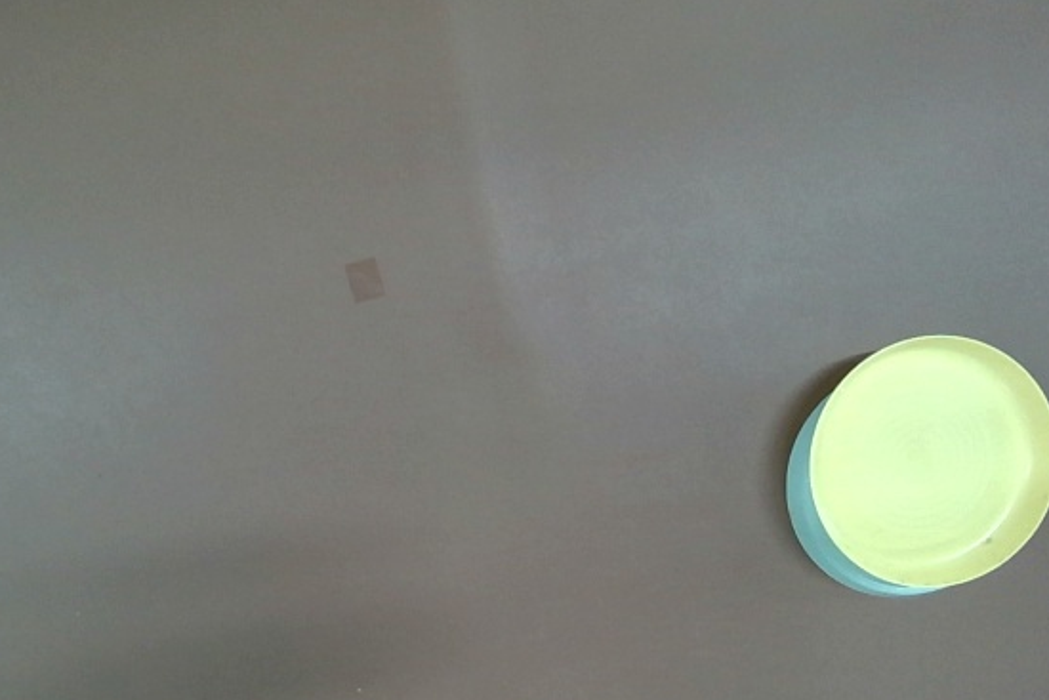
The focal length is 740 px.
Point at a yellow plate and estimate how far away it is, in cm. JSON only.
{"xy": [935, 451], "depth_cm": 55.6}
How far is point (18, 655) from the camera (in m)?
0.58
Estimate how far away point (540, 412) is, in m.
0.57
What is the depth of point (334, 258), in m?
0.56
